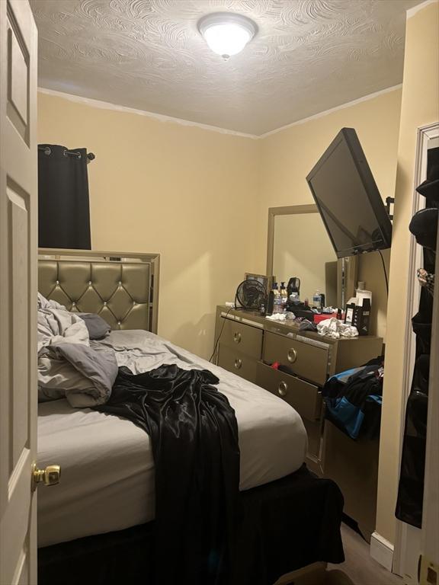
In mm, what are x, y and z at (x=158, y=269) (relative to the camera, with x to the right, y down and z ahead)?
(-526, -199, 3664)

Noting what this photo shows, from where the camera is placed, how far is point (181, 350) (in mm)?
2803

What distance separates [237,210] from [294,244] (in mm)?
750

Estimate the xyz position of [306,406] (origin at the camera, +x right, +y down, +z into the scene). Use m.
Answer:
(0.55, 0.72, 2.71)

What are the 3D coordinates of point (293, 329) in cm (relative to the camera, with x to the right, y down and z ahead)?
(50, 25, 290)

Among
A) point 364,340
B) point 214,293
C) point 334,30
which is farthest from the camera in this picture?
point 214,293

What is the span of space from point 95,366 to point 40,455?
18.9 inches

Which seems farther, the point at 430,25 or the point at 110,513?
the point at 430,25

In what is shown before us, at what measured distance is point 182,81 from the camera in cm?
293

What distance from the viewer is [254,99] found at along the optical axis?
320 cm

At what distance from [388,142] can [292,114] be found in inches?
37.6

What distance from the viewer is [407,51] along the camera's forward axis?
1.96 meters

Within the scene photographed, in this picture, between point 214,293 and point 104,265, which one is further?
point 214,293

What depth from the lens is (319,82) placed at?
9.36 ft

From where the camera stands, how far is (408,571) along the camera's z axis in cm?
195

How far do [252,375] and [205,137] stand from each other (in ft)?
7.17

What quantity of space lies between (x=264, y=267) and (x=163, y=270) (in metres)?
0.99

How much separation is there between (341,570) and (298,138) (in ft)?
10.2

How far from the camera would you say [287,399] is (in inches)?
113

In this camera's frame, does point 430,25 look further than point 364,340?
No

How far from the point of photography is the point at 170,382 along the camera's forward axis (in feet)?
6.79

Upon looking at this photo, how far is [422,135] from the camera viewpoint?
73.3 inches

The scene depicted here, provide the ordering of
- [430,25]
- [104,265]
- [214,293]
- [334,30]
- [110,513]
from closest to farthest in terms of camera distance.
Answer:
1. [110,513]
2. [430,25]
3. [334,30]
4. [104,265]
5. [214,293]
